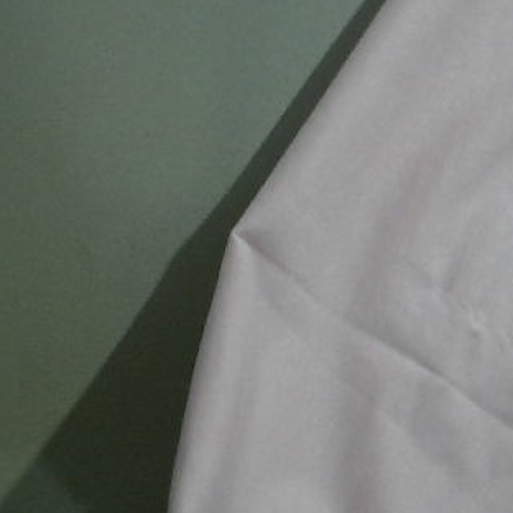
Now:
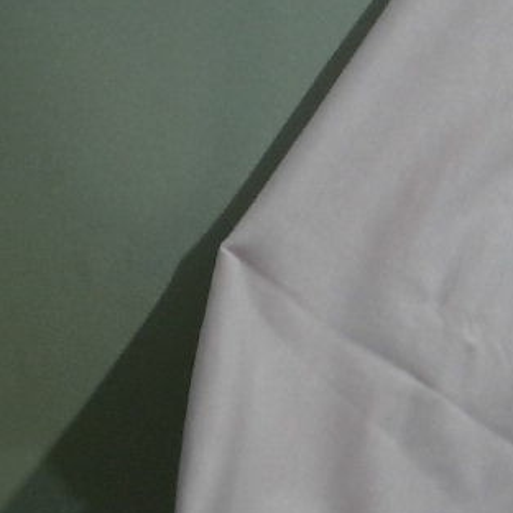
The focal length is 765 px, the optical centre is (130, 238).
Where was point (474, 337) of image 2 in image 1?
[479, 324]
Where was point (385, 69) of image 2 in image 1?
[389, 55]
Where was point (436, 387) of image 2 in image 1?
[441, 374]
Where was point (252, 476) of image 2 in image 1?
[256, 463]
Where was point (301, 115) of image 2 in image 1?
[305, 102]
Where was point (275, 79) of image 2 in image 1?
[278, 65]
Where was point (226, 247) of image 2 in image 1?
[236, 233]
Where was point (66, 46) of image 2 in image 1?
[68, 33]
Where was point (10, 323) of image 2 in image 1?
[13, 310]
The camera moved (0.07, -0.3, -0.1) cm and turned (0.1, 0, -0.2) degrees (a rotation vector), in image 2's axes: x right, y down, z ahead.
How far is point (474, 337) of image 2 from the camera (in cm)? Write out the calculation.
Same point in image 1: (479, 324)
Lens distortion: small
With the camera's turn undone = (479, 324) rotated by (-0.1, 0, 0.2) degrees = (479, 327)
Disparity in y = 327 - 337 = -10 px
Pixels from centre = 327 - 238 = 89 px
Depth = (focal length * move down - pixels from centre * move ahead) / disparity = (765 * (-0.3) - 89 * (-0.1)) / (-10) = (-229.5 - (-8.9)) / (-10) = -220.6 / (-10) = 22.1 cm
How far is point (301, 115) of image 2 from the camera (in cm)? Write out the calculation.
Same point in image 1: (305, 102)
Lens distortion: small
With the camera's turn undone = (305, 102) rotated by (-0.1, 0, 0.2) degrees = (305, 104)
Disparity in y = 104 - 115 = -11 px
Pixels from centre = 104 - 238 = -134 px
Depth = (focal length * move down - pixels from centre * move ahead) / disparity = (765 * (-0.3) - (-134) * (-0.1)) / (-11) = (-229.5 - 13.4) / (-11) = -242.9 / (-11) = 22.1 cm
